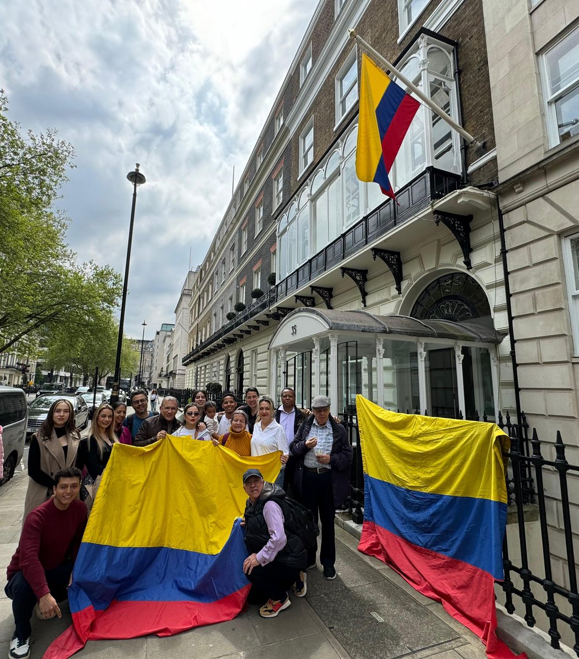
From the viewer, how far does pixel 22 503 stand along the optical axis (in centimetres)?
699

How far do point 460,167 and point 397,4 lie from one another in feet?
22.7

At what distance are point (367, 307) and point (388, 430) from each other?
7653 mm

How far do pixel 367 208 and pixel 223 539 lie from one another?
10082mm

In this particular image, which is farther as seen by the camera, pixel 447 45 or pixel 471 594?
pixel 447 45

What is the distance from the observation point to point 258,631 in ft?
10.4

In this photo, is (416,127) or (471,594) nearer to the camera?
(471,594)

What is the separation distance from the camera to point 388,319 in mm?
8586

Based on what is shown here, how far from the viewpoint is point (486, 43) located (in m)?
8.66

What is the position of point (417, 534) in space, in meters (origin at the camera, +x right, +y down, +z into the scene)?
(1.39, 2.23, 4.09)

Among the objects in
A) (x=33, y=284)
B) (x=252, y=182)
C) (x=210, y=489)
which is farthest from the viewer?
(x=252, y=182)

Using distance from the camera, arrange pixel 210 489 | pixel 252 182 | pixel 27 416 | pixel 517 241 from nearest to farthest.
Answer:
pixel 210 489
pixel 517 241
pixel 27 416
pixel 252 182

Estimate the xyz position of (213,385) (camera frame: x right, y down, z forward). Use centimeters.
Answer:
(-549, 406, 2717)

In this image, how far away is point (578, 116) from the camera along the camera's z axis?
678 cm

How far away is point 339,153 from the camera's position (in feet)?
43.6

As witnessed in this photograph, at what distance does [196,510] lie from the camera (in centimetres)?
416

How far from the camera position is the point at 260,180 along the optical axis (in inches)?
1012

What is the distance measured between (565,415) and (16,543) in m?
8.65

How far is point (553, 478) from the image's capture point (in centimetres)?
645

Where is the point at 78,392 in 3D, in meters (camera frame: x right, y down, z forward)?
(-17.64, 5.25, 31.47)

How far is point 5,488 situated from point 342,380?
8201 millimetres

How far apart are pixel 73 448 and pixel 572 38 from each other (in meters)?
10.5
